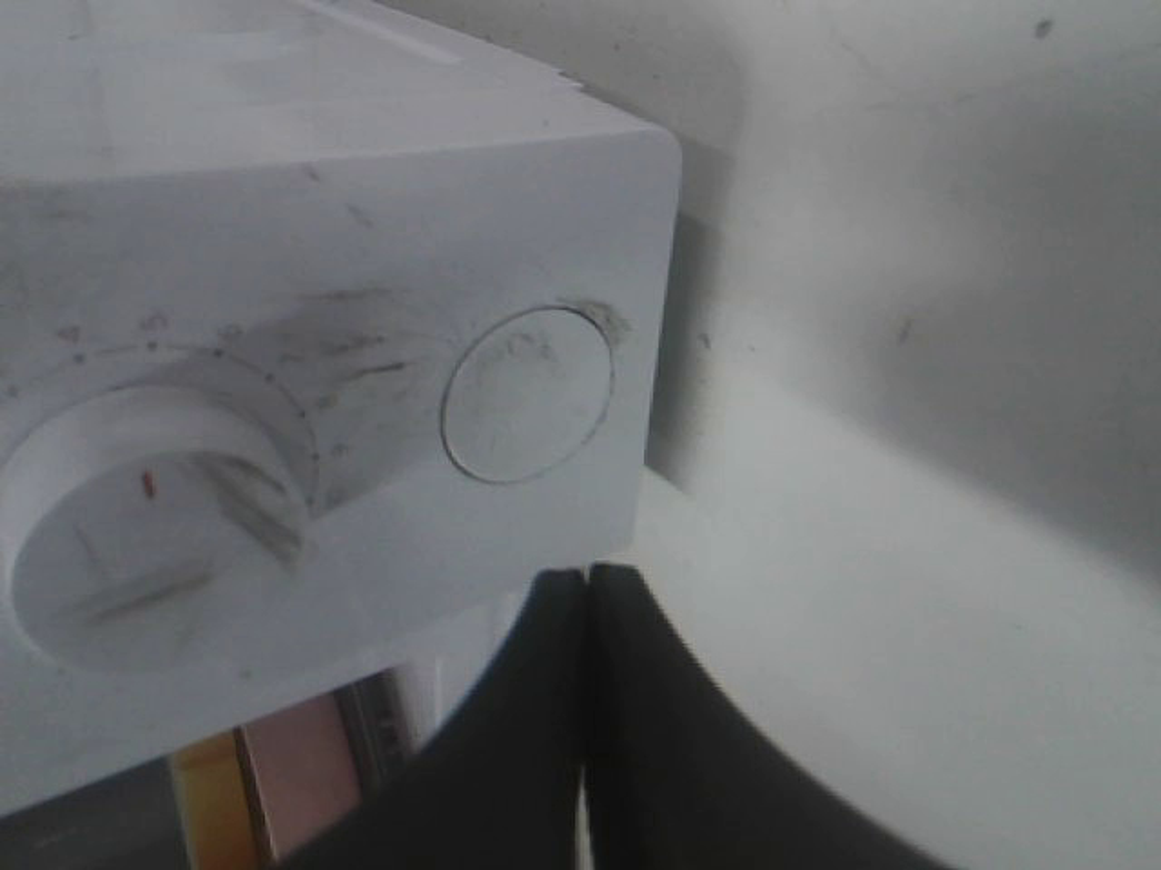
What width must the gripper clear to close on the round button in cm? Tell me briefly.
Answer:
Width-wise, the round button comes in at 3.4 cm.
distance camera the round button
[cm] Tell me briefly.
Answer:
In camera coordinates, the round button has a depth of 15.8 cm.
The dial — depth in cm? Tell me briefly.
Answer:
The distance from the camera to the dial is 11.2 cm.
